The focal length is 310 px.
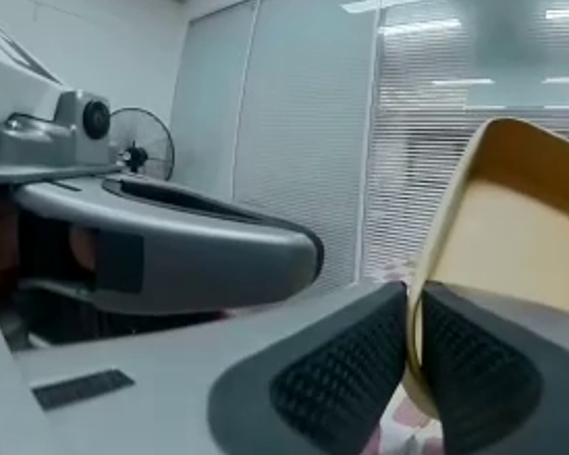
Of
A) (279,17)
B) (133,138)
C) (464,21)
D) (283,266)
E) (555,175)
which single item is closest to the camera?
(283,266)

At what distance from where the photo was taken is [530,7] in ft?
2.646

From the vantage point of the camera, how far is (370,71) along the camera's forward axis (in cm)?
143.7

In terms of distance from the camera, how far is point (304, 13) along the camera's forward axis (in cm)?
173.4

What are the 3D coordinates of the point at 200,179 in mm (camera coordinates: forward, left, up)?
(2610, 666, 352)

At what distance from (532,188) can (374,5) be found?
1717mm

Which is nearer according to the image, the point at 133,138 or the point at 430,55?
the point at 430,55

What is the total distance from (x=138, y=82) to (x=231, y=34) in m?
1.034

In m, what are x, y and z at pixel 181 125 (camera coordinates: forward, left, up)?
(2.801, 0.932, 0.830)

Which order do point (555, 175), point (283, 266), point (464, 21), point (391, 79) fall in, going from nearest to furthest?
point (283, 266) < point (555, 175) < point (464, 21) < point (391, 79)

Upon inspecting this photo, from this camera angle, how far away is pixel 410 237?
1412 millimetres

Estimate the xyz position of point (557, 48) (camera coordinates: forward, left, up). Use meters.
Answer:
(0.772, -1.052, 0.684)

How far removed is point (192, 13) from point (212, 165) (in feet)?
5.197

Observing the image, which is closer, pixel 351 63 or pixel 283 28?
pixel 351 63

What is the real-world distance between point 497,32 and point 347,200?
1.123 m

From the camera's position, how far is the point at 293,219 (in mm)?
1924

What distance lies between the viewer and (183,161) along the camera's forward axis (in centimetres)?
278.5

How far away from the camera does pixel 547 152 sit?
12.8 centimetres

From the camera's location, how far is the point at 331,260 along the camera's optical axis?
1765 mm

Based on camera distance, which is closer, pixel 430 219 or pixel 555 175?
pixel 555 175

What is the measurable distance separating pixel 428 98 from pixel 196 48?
2269 millimetres

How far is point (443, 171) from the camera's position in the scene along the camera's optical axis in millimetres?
1244

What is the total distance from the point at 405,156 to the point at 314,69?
2.625 ft
